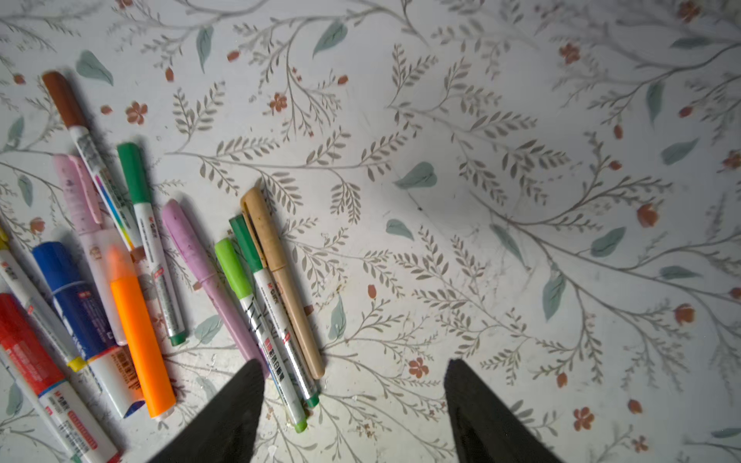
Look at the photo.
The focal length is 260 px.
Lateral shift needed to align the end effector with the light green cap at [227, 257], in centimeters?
left 9.1 cm
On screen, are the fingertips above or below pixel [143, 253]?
below
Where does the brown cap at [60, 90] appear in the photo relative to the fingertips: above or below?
above
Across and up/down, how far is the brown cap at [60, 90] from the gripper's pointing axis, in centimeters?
left 21.1 cm; up 8.5 cm
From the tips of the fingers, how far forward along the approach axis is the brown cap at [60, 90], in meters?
0.148 m
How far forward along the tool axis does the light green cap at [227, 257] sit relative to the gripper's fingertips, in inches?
3.8 in
